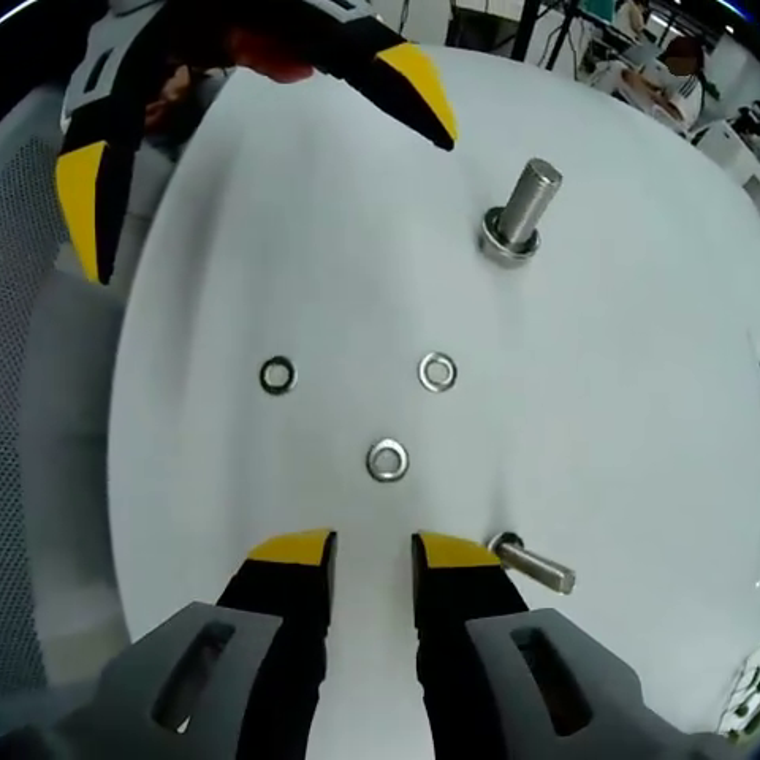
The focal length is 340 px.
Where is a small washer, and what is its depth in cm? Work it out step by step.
Position in the image: (437, 371)
Edge pixels: (437, 352), (437, 391)
Size in pixels = 391 − 352 = 39 px
True size ≈ 2.0 cm
Distance = focal length × true size ÷ size in pixels = 340 × 2.0 ÷ 39 = 17.4 cm
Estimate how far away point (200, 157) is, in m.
0.21
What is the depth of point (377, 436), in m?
0.15
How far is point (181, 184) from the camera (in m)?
0.20
